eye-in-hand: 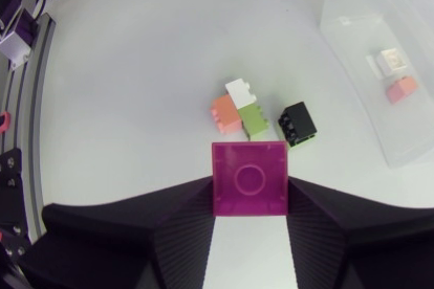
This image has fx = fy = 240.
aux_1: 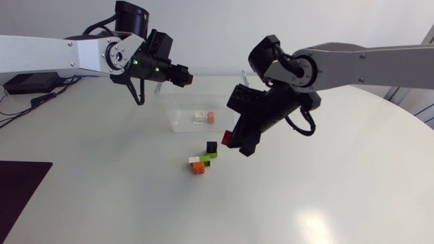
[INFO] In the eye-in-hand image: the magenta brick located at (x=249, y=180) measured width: 3.0 centimetres
